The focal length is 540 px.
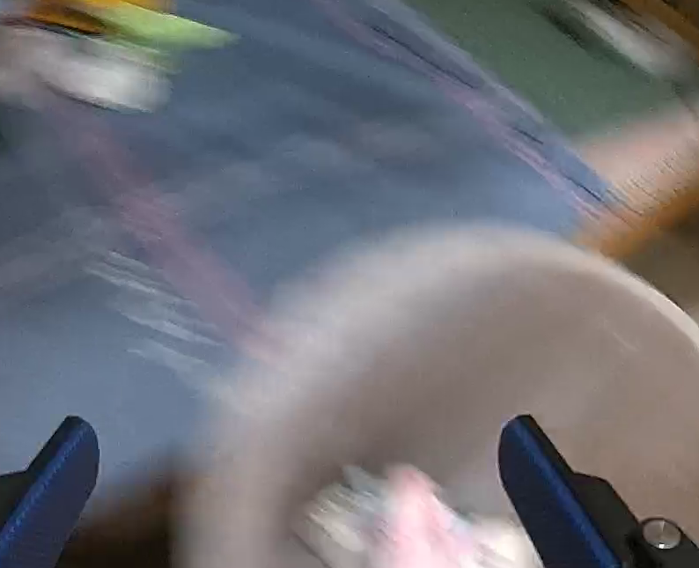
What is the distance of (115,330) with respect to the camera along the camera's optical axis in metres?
0.251

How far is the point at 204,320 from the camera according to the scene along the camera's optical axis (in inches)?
10.68

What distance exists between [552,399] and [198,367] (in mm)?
200

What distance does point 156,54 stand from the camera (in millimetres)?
408

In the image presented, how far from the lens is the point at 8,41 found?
0.956ft

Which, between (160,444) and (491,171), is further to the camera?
(491,171)

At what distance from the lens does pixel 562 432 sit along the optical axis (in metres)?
0.303

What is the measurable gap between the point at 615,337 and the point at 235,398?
20.0 centimetres

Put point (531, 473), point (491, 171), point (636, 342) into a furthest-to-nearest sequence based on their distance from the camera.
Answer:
point (491, 171) > point (636, 342) > point (531, 473)

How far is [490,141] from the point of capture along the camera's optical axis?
0.465 meters

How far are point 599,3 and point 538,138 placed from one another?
89.7cm

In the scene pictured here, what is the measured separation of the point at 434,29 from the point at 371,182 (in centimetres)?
34.1

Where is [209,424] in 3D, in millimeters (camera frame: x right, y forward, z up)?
(-64, 240, -65)

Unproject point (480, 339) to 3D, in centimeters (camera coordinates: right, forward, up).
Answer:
(7.2, 29.0, -3.0)

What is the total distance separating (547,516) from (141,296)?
0.232 metres

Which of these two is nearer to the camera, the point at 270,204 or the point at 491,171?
the point at 270,204

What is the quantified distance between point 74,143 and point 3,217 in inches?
3.10

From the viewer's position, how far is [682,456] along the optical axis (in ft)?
0.816

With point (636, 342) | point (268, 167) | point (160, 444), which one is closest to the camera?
point (160, 444)

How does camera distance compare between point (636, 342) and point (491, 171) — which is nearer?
point (636, 342)

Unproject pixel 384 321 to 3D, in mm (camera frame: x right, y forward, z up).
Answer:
(16, 249, -17)

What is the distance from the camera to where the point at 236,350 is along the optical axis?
26.6cm

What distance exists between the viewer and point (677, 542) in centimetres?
6.8
